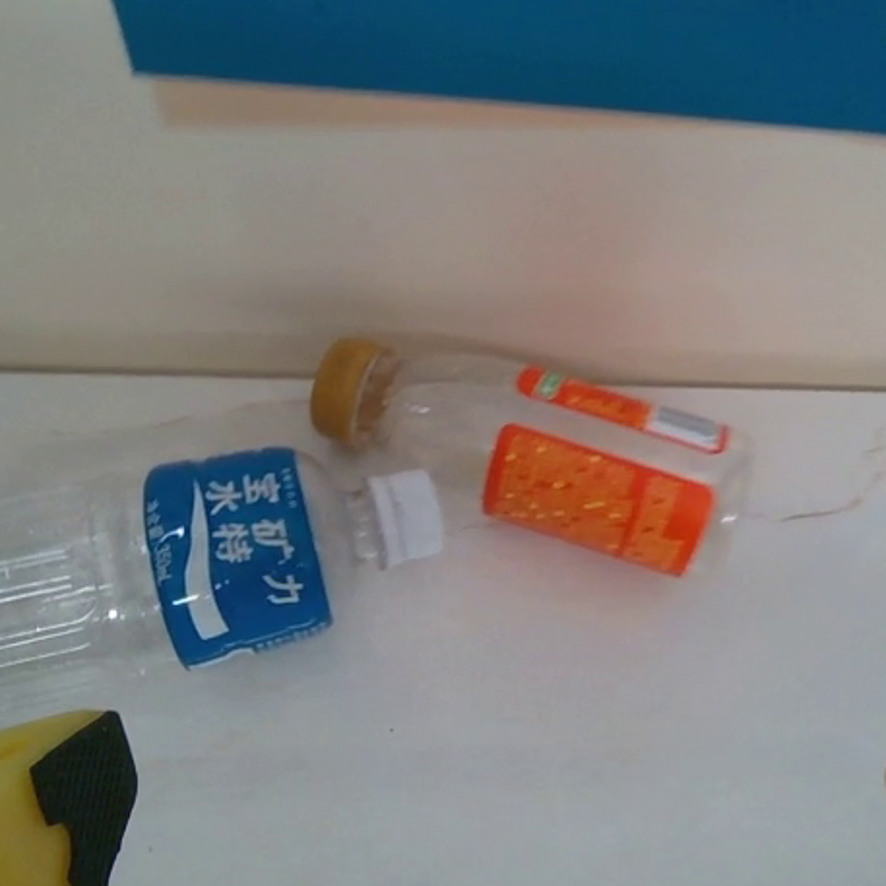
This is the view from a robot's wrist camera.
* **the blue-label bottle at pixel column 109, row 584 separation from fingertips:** 17 centimeters
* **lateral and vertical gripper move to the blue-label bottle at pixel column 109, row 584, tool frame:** 11 centimeters to the left, 5 centimeters down
